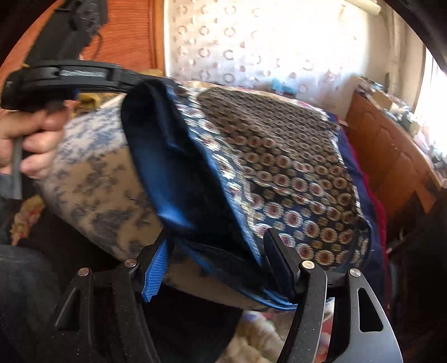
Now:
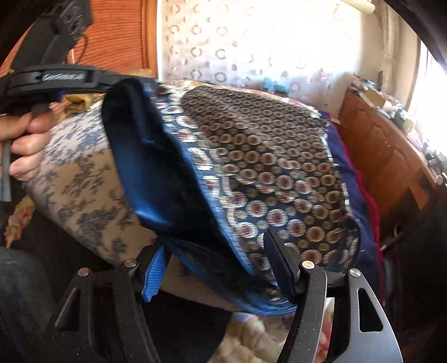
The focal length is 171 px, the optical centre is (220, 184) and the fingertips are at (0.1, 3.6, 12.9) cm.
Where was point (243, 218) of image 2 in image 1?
[261, 220]
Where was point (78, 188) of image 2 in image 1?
[90, 188]
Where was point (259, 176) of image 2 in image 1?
[274, 178]
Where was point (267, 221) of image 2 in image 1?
[283, 223]
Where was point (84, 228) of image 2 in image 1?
[98, 228]
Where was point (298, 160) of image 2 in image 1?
[311, 163]
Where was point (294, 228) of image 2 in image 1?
[308, 229]
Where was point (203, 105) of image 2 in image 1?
[216, 107]
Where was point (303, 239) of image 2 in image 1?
[317, 240]
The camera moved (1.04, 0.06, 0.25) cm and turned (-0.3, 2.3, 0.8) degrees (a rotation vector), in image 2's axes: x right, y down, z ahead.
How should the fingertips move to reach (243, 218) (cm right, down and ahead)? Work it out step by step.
Match in image 1: (261, 220)
Lens distortion: too large to triangulate
Depth ≈ 14.1 cm
Right of the camera = (x − centre x) × depth / focal length = (243 − 220) × 14.1 / 171 = 1.9 cm
Down from the camera = (y − centre y) × depth / focal length = (218 − 184) × 14.1 / 171 = 2.8 cm
From the fingertips = (right, down, depth) − fingertips = (1.9, 2.8, 14.1) − (0.1, 3.6, 12.9) = (1.8, -0.8, 1.2) cm
If I closed now, would that point be between the fingertips? maybe
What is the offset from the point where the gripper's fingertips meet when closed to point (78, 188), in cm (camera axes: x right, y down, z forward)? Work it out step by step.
Match in image 1: (90, 188)
Lens distortion: too large to triangulate
Depth ≈ 15.8 cm
Right of the camera ≈ -17.5 cm
Down from the camera ≈ 0.5 cm
From the fingertips = (right, down, depth) − fingertips = (-17.5, 0.5, 15.8) − (0.1, 3.6, 12.9) = (-17.6, -3.1, 2.9) cm
If I closed now, would that point be between the fingertips? no
